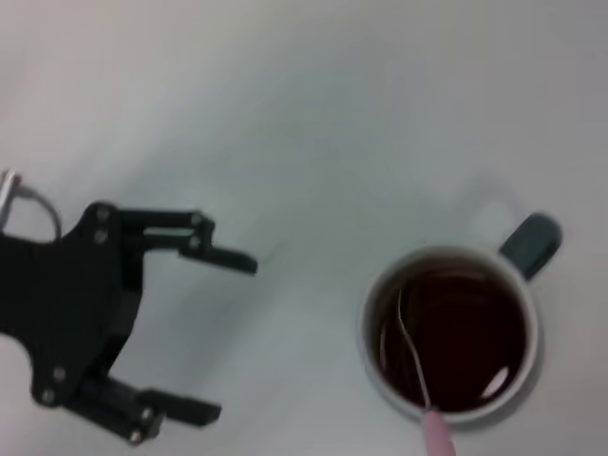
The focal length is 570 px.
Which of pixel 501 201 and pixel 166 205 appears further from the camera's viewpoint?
pixel 166 205

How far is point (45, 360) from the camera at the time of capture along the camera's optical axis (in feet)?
0.784

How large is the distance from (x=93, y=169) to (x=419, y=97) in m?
0.251

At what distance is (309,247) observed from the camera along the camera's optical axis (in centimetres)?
38.0

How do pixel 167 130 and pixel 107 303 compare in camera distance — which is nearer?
pixel 107 303

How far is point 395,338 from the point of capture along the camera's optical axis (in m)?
0.333

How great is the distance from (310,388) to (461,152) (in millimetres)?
176

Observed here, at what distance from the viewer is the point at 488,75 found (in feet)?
1.238

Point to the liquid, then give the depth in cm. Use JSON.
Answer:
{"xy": [465, 328], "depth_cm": 32.8}

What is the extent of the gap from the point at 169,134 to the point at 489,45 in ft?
0.775

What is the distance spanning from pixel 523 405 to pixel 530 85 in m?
0.196

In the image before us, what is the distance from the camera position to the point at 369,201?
377mm

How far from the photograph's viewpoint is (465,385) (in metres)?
0.321

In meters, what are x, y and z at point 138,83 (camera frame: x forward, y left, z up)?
(0.458, 0.136, 0.116)

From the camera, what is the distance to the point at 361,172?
38.4 centimetres

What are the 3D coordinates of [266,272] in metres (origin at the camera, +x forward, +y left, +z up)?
(0.383, 0.029, -0.029)

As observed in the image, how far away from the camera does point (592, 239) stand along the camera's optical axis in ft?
1.093

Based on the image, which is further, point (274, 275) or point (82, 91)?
point (82, 91)
